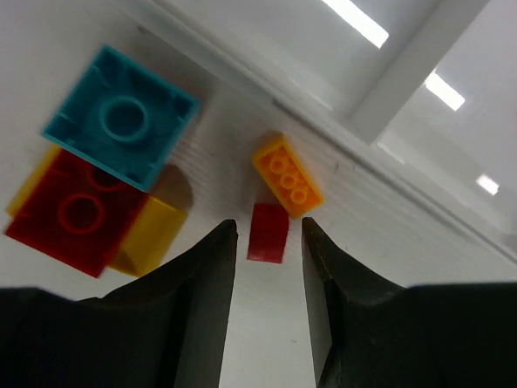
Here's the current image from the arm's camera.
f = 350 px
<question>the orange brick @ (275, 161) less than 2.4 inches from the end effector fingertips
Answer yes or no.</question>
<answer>yes</answer>
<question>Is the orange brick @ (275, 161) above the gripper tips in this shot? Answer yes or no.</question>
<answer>Yes.</answer>
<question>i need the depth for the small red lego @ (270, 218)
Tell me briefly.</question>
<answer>6 inches from the camera.</answer>
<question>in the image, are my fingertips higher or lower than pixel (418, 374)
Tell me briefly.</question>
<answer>In the image, the fingertips appear higher than pixel (418, 374).</answer>
